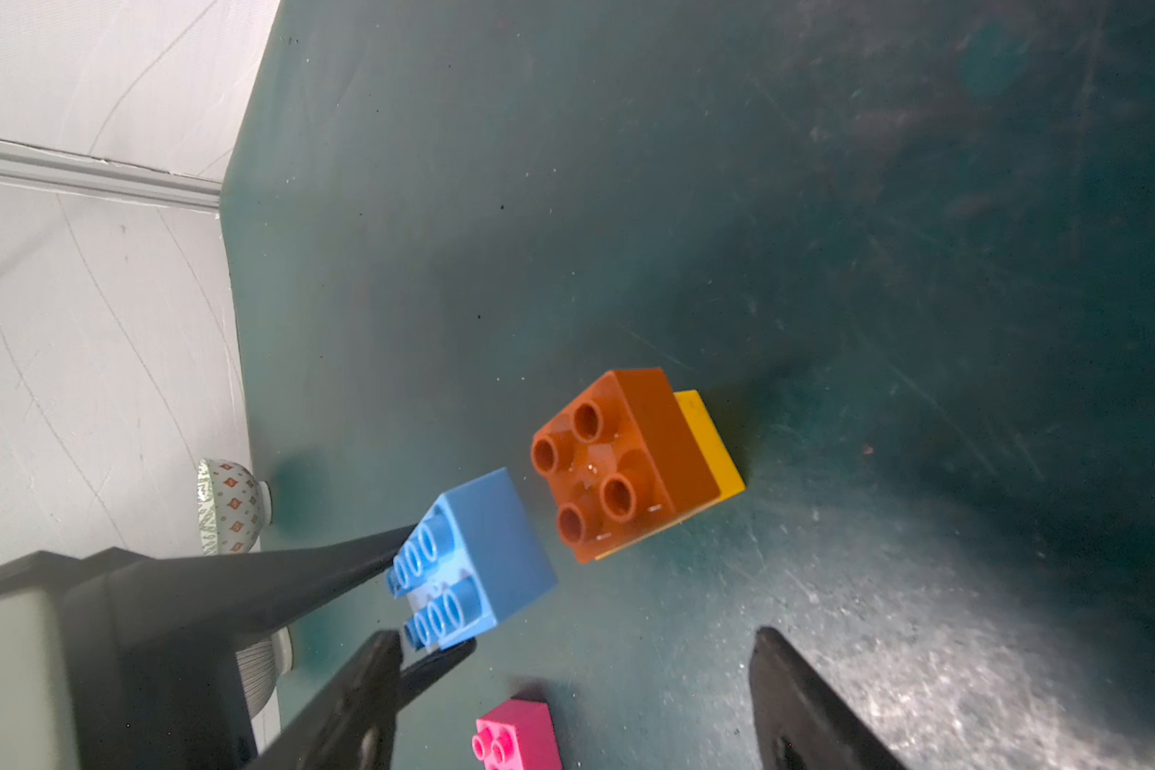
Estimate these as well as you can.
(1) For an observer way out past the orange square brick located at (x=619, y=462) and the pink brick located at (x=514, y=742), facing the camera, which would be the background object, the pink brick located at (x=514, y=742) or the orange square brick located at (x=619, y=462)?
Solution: the orange square brick
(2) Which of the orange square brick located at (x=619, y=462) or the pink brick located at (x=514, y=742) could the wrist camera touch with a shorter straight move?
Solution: the orange square brick
